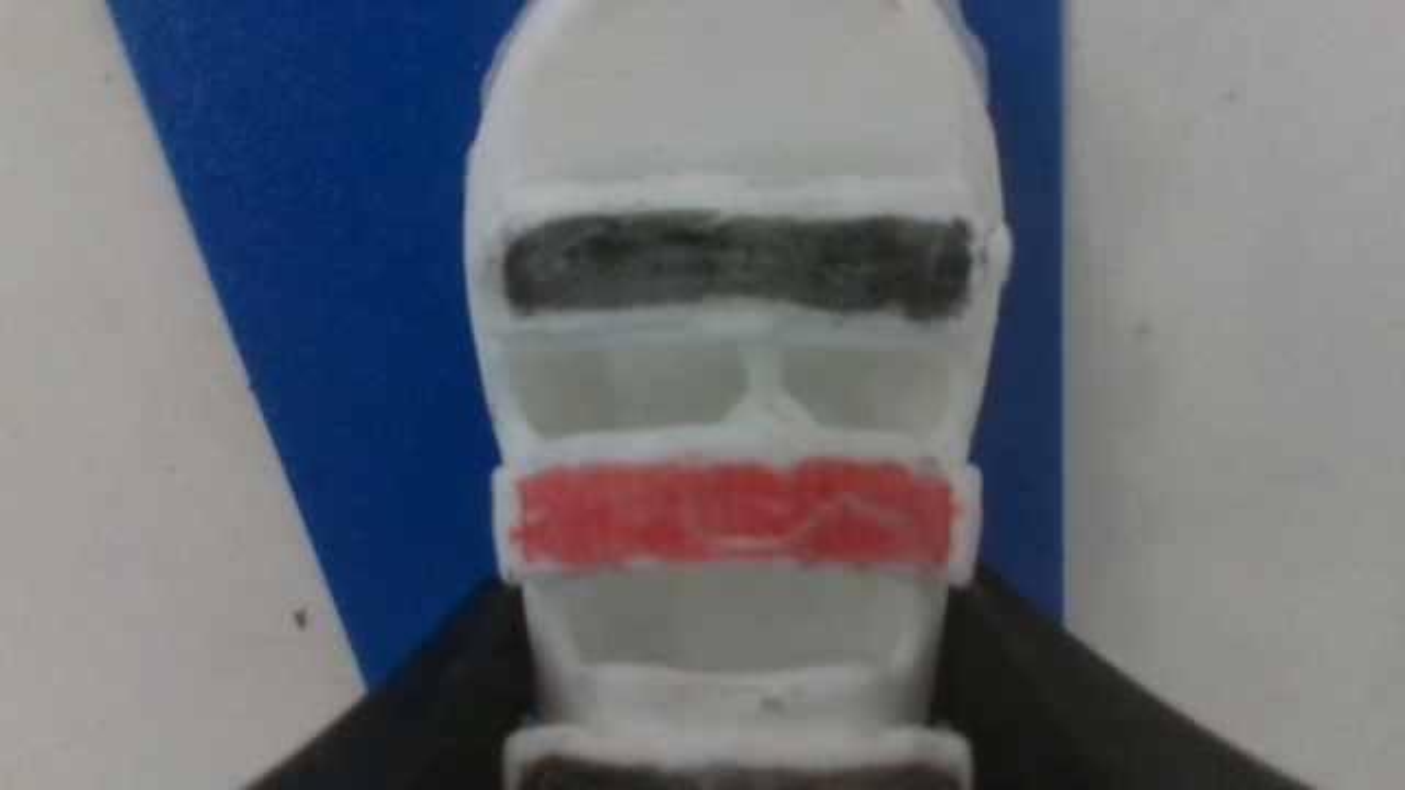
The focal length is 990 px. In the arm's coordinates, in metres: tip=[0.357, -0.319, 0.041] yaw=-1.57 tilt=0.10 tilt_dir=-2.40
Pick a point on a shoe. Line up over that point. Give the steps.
Shoe: at (736, 396)
Where the gripper would land: (721, 502)
Error right in the picture ~ -0.001 m
Error up in the picture ~ 0.037 m
Picture right, in the arm's axes = (cos(yaw), sin(yaw)) = (cos(-1.57), sin(-1.57)) = (0.001, -1.000)
Picture up, in the arm's axes = (-sin(yaw), cos(yaw)) = (1.000, 0.001)
Move = error right * picture right + error up * picture up = -0.001 * (0.001, -1.000) + 0.037 * (1.000, 0.001) = (0.037, 0.001) m
New position = tip + move = (0.357, -0.319) + (0.037, 0.001) = (0.394, -0.318) m
Distance to move = sqrt(0.037**2 + 0.001**2) = 0.037 m
Lined up before the move (within 0.02 m)? 0.037 >= 0.02, so no
